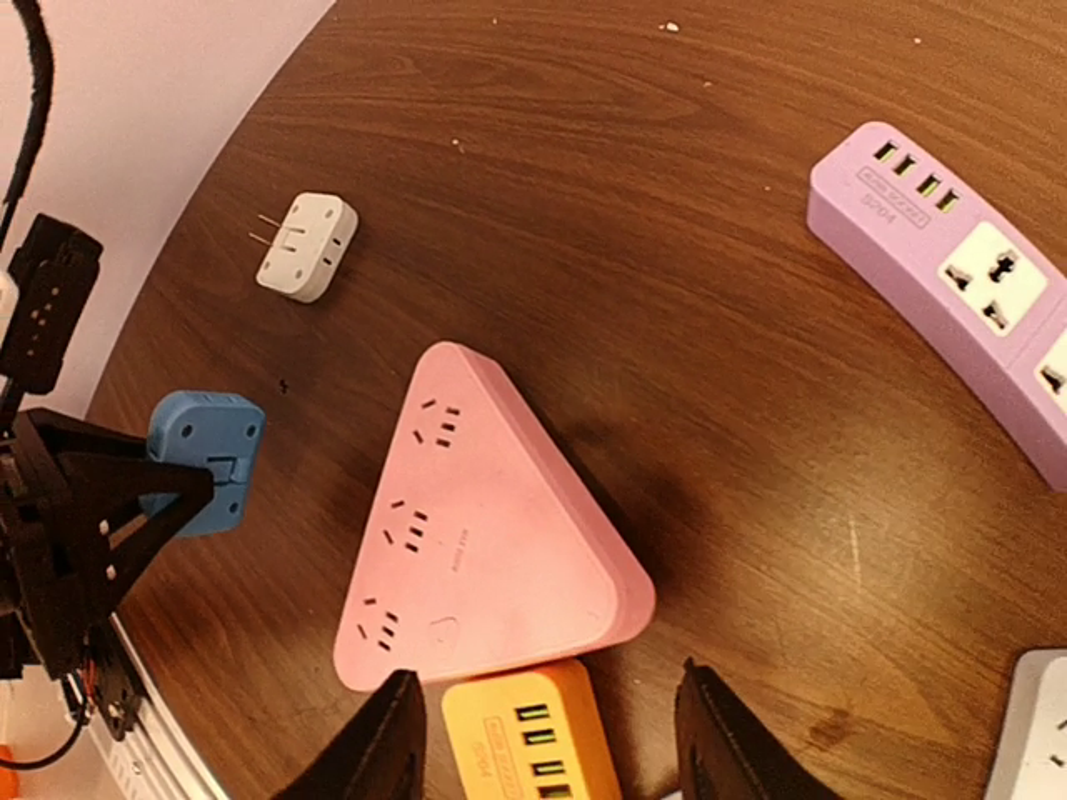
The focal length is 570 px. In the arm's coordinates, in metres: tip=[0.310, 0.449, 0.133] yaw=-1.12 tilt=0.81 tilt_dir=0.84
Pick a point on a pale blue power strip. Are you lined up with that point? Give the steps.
Pale blue power strip: pixel (197, 429)
Going straight down, the gripper lands at: (668, 634)
Gap right in the image ≈ -0.170 m
Gap up in the image ≈ 0.077 m
Image right, in the arm's axes = (cos(yaw), sin(yaw)) = (cos(-1.12), sin(-1.12)) = (0.436, -0.900)
Image up, in the arm's axes = (-sin(yaw), cos(yaw)) = (0.900, 0.436)
Move = gap right * image right + gap up * image up = -0.170 * (0.436, -0.900) + 0.077 * (0.900, 0.436) = (-0.005, 0.187) m
Target = tip + move = (0.310, 0.449) + (-0.005, 0.187) = (0.305, 0.636) m
Distance to move = sqrt((-0.005)^2 + 0.187^2) = 0.187 m
Lined up (within 0.02 m)? 0.187 >= 0.02, so no
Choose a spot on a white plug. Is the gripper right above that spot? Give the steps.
White plug: pixel (312, 237)
Going straight down, the gripper lands at: (668, 634)
Gap right in the image ≈ -0.181 m
Gap up in the image ≈ 0.209 m
Image right, in the arm's axes = (cos(yaw), sin(yaw)) = (cos(-1.12), sin(-1.12)) = (0.436, -0.900)
Image up, in the arm's axes = (-sin(yaw), cos(yaw)) = (0.900, 0.436)
Move = gap right * image right + gap up * image up = -0.181 * (0.436, -0.900) + 0.209 * (0.900, 0.436) = (0.109, 0.254) m
Target = tip + move = (0.310, 0.449) + (0.109, 0.254) = (0.419, 0.703) m
Distance to move = sqrt(0.109^2 + 0.254^2) = 0.276 m
Lined up (within 0.02 m)? 0.276 >= 0.02, so no
